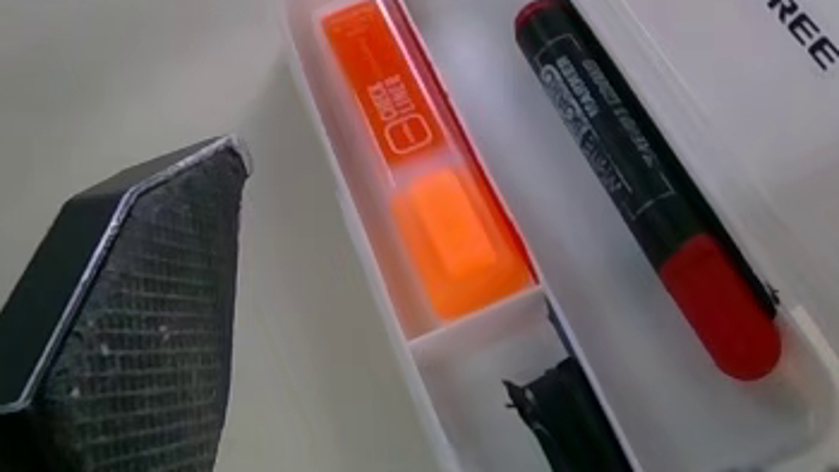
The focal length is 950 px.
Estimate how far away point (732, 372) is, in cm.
21.6
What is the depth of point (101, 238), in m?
0.073
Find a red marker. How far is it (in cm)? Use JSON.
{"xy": [720, 300], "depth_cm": 21.9}
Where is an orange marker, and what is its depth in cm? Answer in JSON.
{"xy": [461, 240], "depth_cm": 23.3}
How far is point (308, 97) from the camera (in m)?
0.280
